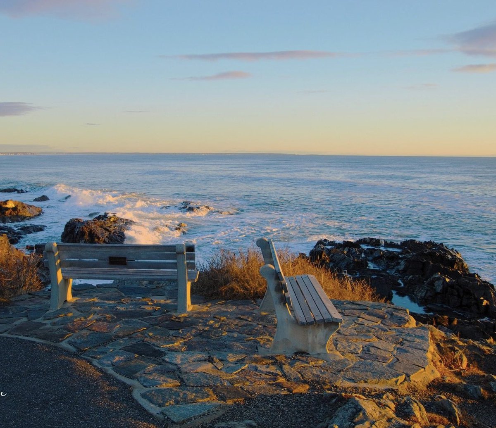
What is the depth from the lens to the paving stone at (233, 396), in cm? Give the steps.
Opposite edges: (216, 394), (249, 396)
Physical size across the view: about 29.1 cm
Apparent size = sqrt((249 - 216)^2 + (396 - 394)^2) = 33 px
Focal length: about 450 px
Distance from the camera = focal length * physical size / apparent size = 450 * 29.1 / 33 = 396.8 cm
